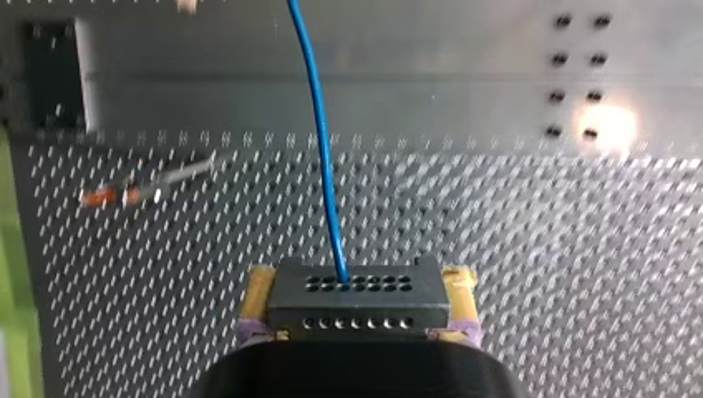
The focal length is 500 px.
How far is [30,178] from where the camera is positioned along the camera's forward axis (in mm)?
482

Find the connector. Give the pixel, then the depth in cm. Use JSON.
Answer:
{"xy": [357, 307], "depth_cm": 10.8}

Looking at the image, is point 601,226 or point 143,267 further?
point 143,267

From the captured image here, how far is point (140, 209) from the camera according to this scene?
47.8 cm

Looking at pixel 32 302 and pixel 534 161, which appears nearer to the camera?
pixel 534 161

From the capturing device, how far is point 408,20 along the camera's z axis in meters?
0.41

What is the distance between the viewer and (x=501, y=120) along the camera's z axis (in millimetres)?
425

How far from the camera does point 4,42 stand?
1.485 feet

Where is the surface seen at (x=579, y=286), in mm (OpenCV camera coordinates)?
(204, 66, 453)

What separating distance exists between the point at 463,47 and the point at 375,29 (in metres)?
0.07

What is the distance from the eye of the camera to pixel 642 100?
0.41 metres

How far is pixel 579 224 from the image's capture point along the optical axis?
439 mm

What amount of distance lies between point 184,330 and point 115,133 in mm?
203

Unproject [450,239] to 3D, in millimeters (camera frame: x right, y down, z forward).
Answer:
(88, 24, 454)

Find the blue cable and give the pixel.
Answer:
(320, 141)

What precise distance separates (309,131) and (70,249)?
0.879 feet

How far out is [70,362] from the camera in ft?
1.73

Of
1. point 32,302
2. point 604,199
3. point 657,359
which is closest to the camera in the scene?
point 604,199

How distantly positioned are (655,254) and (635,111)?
0.414ft
